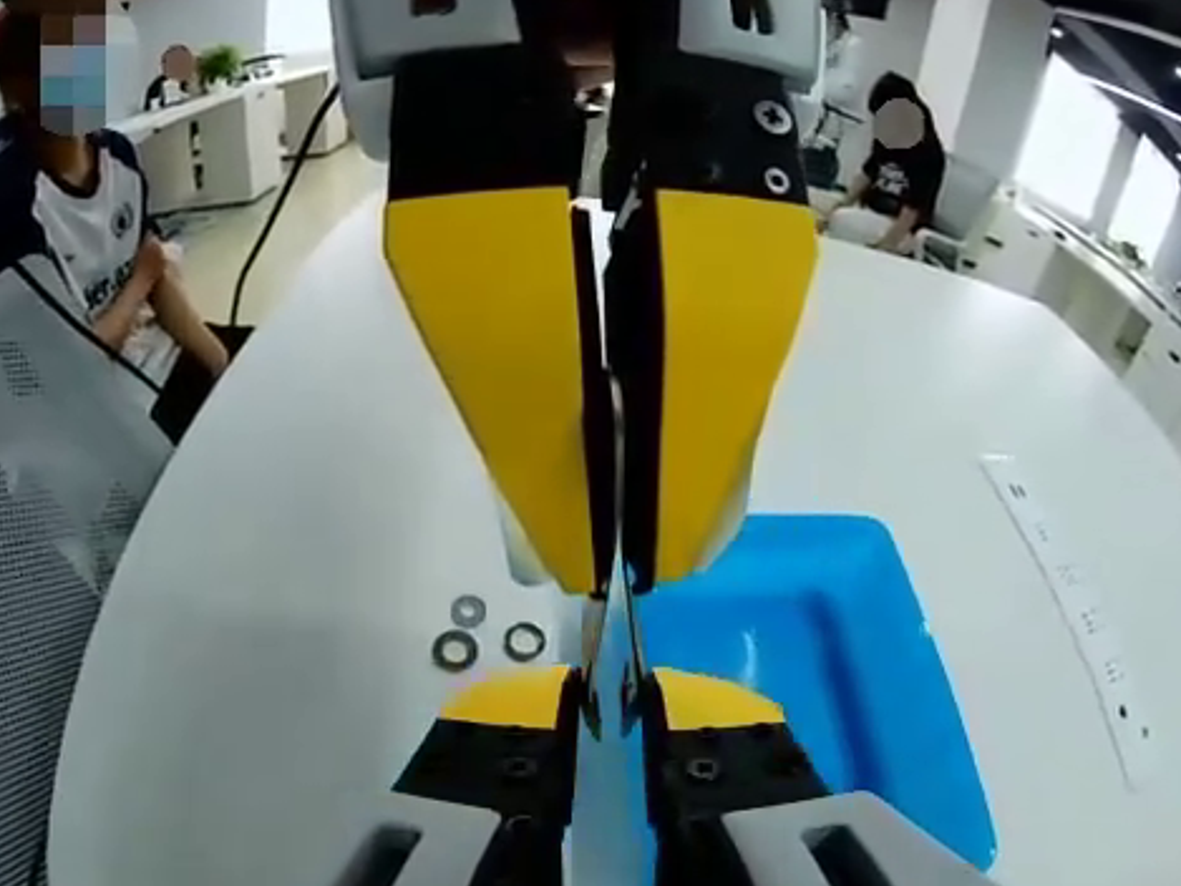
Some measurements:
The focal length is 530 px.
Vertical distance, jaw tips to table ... 83 millimetres
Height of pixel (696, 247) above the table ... 189 millimetres
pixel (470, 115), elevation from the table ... 200 millimetres
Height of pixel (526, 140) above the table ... 198 millimetres
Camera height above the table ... 211 millimetres
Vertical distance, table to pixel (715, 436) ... 172 millimetres
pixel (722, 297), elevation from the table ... 185 millimetres
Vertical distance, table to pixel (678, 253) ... 188 millimetres
